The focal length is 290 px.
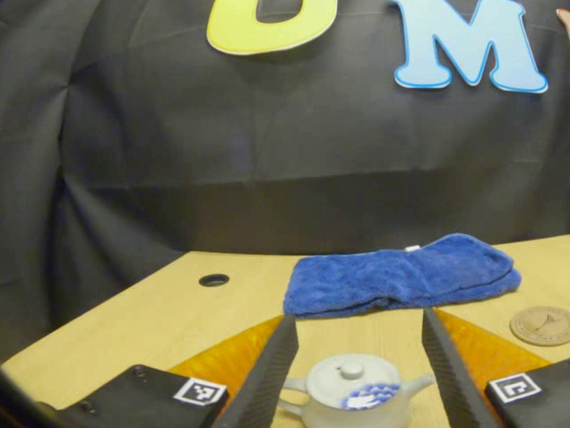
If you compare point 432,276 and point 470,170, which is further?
point 470,170

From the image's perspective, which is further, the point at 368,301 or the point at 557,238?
the point at 557,238

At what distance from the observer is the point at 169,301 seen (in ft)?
1.373

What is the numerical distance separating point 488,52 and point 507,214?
16.51 inches

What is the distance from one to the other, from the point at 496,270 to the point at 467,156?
0.949ft

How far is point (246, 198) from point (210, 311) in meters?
0.277

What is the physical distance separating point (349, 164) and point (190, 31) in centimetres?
51.3

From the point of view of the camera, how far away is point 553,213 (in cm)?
44.4

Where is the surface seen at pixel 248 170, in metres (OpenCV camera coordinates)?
(-0.075, -0.097, 0.567)

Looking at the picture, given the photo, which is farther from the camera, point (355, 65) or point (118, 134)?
point (118, 134)

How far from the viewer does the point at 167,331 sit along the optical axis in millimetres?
328

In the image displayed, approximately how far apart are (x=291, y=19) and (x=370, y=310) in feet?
2.079

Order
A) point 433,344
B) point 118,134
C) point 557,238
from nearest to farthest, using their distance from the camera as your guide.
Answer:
point 433,344, point 557,238, point 118,134

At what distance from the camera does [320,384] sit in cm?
14.5

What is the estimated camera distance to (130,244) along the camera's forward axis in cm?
65.7

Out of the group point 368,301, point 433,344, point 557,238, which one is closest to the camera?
point 433,344

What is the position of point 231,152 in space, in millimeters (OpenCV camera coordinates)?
(-112, -136, 566)

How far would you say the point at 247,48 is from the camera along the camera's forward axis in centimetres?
50.8

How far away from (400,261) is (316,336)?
0.181m

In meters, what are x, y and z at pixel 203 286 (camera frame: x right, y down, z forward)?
(-0.145, 0.142, 0.471)

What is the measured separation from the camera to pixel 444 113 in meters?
0.468

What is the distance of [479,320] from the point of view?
0.856ft

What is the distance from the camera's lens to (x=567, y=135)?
39.5 cm
